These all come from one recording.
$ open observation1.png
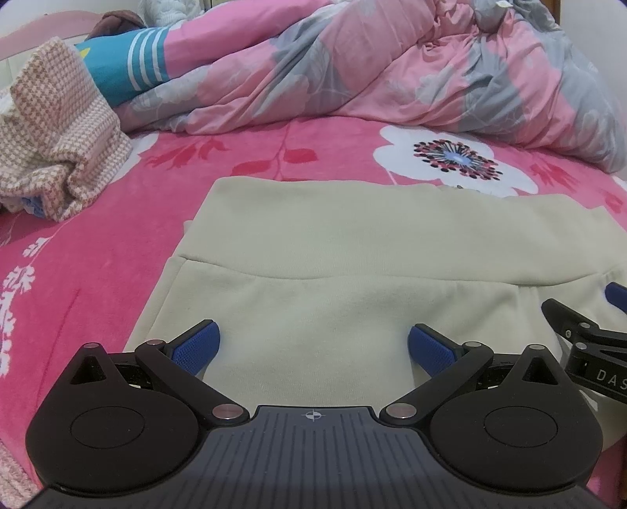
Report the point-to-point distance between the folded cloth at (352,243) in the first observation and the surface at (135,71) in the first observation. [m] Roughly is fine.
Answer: It comes to 0.53 metres.
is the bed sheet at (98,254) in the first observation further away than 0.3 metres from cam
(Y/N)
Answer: N
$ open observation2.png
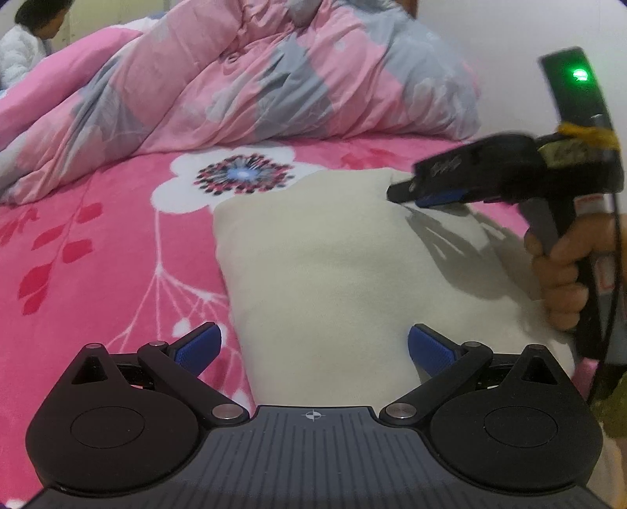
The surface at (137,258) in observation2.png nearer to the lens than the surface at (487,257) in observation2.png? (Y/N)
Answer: N
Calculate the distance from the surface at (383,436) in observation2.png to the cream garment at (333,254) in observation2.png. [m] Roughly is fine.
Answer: Close to 0.12 metres.
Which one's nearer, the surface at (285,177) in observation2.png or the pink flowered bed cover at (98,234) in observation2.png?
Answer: The pink flowered bed cover at (98,234) in observation2.png, it seems.
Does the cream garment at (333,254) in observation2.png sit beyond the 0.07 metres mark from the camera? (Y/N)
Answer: Y
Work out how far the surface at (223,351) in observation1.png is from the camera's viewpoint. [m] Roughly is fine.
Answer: The camera is 0.13 metres from the surface at (223,351) in observation1.png.
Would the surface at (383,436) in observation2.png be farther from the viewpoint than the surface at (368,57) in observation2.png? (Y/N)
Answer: N
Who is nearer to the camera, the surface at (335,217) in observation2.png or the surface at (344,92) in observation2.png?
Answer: The surface at (335,217) in observation2.png is in front.
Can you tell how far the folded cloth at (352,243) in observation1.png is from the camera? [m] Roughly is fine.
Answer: The folded cloth at (352,243) in observation1.png sits about 0.18 metres away.
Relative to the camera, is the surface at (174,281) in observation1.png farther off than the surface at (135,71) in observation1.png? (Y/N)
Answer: N
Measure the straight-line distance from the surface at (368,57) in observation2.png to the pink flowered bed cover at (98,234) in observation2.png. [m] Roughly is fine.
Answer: Around 0.53 metres, point to point.
